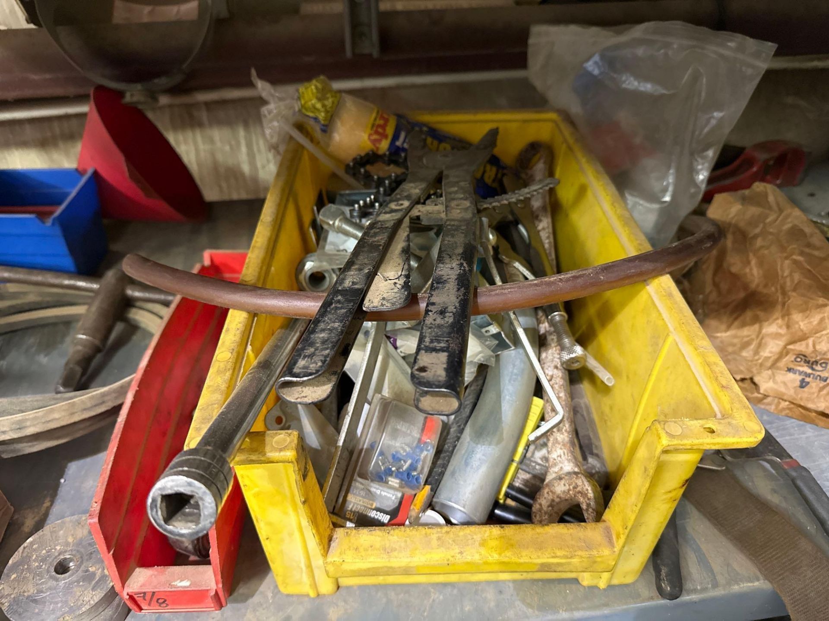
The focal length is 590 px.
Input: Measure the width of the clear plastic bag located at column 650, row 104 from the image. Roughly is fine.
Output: 20 cm
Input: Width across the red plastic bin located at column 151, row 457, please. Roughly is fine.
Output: 8 cm
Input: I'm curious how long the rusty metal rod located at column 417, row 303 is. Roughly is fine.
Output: 34 cm
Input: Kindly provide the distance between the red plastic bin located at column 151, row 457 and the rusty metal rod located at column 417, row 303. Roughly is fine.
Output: 21 cm
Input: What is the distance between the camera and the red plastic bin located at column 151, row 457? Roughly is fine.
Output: 39 cm
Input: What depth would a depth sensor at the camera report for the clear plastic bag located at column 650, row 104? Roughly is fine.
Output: 54 cm
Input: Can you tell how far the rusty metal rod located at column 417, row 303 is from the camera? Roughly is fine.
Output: 32 cm
